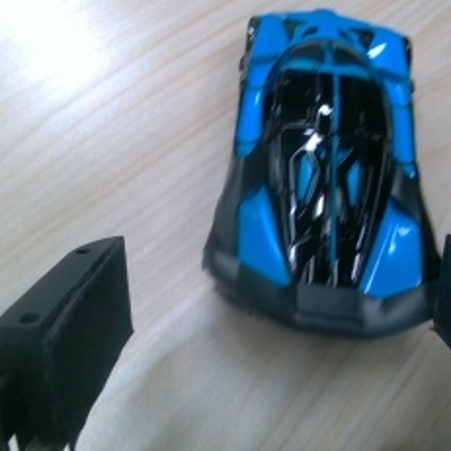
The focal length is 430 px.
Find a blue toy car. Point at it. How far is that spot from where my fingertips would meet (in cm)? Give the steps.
Where the fingertips would meet: at (278, 262), depth ~ 11.4 cm
Blue toy car: at (321, 252), depth ~ 12.0 cm
Ahead = object depth - fingertip depth = 12.0 - 11.4 = 0.6 cm
Right of the fingertips ~ 1.3 cm
Down from the fingertips ~ -0.2 cm
Total distance = sqrt(ahead**2 + right**2 + down**2) = sqrt(0.6**2 + 1.3**2 + (-0.2)**2) = 1.4 cm
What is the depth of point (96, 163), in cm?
16.5
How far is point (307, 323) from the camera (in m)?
0.11
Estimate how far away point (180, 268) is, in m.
0.15
